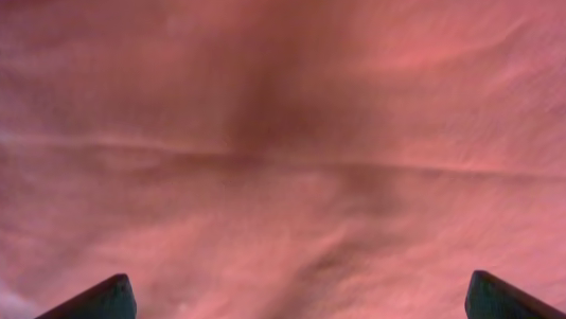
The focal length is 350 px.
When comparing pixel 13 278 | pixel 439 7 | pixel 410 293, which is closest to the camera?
pixel 439 7

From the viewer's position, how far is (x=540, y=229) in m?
0.115

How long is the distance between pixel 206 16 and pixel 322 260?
9.5 cm

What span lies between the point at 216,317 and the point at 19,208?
0.300 feet

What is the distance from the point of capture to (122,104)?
129 millimetres

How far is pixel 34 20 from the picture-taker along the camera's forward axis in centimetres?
12.7

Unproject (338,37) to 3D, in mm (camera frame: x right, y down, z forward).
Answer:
(18, -40, 112)

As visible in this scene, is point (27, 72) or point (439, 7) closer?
point (439, 7)

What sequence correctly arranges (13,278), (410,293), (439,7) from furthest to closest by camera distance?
(13,278) → (410,293) → (439,7)

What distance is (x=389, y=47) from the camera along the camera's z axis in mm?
110

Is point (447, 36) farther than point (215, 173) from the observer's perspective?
No

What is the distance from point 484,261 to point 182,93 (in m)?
0.125

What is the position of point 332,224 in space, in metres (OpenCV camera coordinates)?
(0.018, 0.024, 0.125)

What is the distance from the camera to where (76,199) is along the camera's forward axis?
0.459 ft

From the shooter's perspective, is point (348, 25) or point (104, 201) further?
point (104, 201)

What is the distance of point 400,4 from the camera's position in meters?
0.107

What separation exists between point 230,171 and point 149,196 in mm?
34

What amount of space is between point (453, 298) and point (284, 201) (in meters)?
0.073

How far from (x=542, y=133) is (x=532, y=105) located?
0.010 metres

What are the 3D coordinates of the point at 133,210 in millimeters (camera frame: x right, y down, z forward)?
(-58, 20, 137)

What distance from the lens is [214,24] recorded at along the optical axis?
0.386 ft

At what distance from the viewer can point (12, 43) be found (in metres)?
0.130

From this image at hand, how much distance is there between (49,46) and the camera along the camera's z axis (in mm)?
128
